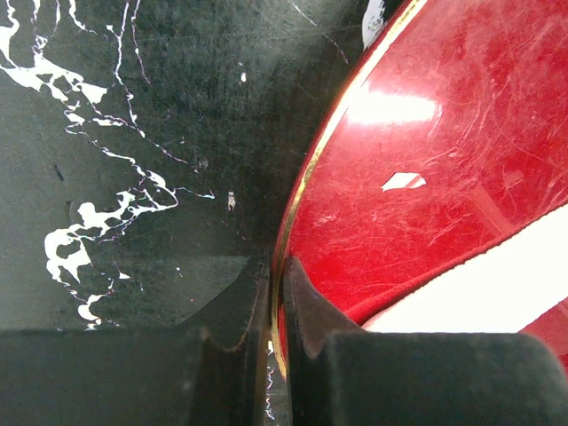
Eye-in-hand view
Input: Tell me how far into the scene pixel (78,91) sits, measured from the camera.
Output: 11.1cm
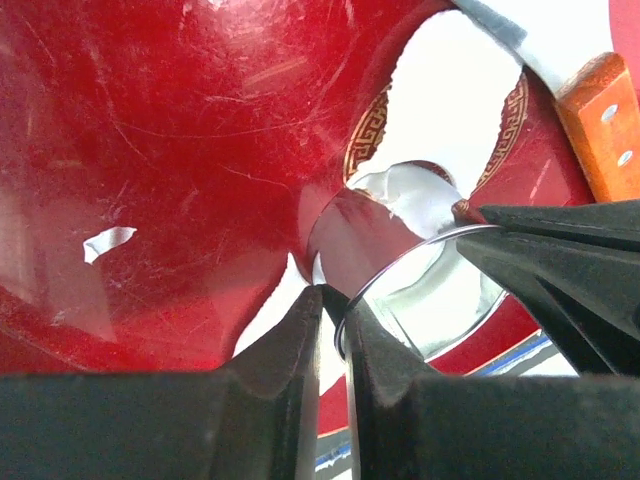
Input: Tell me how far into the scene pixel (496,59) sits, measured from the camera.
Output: 12.3cm
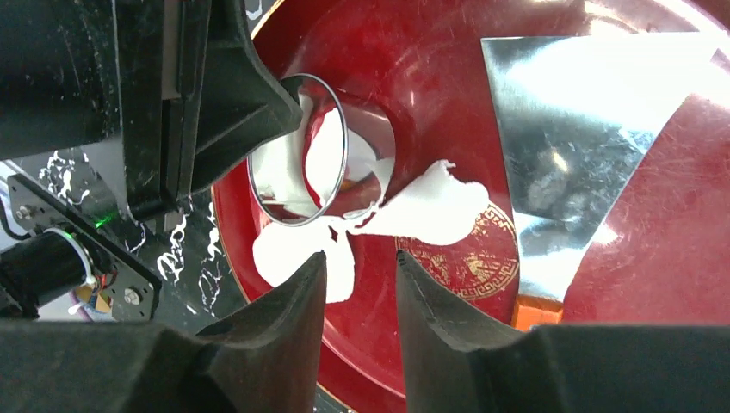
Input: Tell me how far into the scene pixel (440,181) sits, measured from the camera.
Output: 19.3cm
